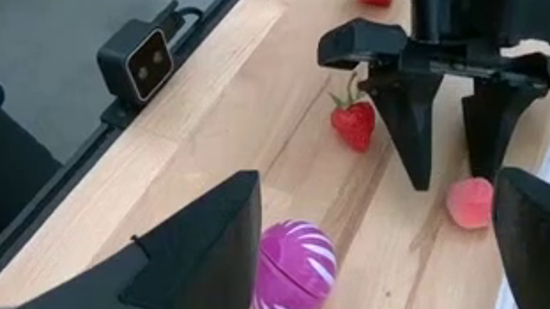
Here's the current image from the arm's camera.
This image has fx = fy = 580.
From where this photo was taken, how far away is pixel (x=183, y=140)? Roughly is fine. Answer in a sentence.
Its depth is about 42 centimetres.
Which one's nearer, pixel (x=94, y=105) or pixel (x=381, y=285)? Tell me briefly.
Closer: pixel (x=381, y=285)
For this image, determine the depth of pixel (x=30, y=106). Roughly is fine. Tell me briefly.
Around 157 centimetres.
